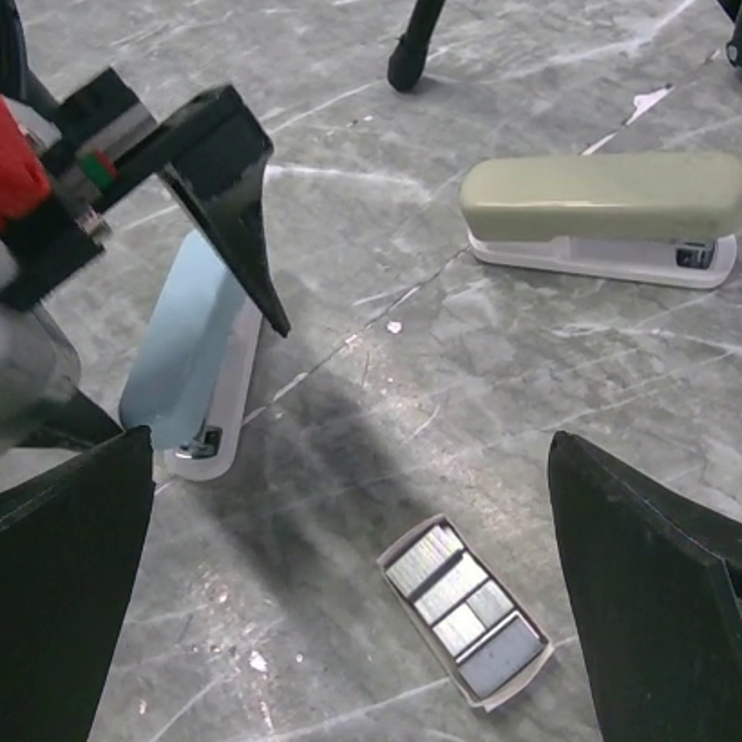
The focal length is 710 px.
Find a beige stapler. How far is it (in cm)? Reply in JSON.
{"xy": [643, 218], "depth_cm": 25.3}
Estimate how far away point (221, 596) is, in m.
0.269
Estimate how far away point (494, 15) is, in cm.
38.2
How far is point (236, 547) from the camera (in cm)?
27.7
